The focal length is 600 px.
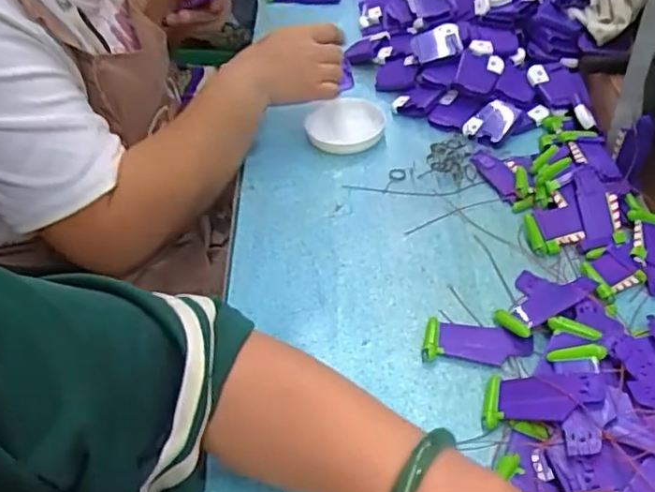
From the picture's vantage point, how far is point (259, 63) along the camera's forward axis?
0.643 meters

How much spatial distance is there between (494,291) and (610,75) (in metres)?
0.321

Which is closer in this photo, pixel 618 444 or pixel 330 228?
pixel 618 444

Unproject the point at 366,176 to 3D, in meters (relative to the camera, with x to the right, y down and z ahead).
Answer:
(0.045, -0.076, 0.660)

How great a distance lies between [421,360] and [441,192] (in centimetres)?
21.1

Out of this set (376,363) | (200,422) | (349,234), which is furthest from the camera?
(349,234)

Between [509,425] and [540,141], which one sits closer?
[509,425]

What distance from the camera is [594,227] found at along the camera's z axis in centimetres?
53.4

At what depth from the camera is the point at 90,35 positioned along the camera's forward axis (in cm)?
67.8

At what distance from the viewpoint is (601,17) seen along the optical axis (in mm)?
694

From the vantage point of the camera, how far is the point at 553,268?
53.2 centimetres

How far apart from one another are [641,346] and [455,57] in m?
0.445

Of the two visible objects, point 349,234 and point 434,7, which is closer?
point 349,234

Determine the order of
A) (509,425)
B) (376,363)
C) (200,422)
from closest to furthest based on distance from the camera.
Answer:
(200,422), (509,425), (376,363)

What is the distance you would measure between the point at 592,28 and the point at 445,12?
195mm

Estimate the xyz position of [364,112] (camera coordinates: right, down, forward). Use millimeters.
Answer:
(47, -159, 725)

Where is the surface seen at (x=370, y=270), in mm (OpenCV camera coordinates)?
(42, 23, 560)

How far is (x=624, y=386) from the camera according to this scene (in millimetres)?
401

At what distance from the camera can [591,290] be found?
48.1cm

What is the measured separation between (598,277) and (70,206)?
19.47 inches

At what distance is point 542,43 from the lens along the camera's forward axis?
728mm

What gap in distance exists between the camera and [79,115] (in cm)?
59.8

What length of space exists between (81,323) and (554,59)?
2.057 ft
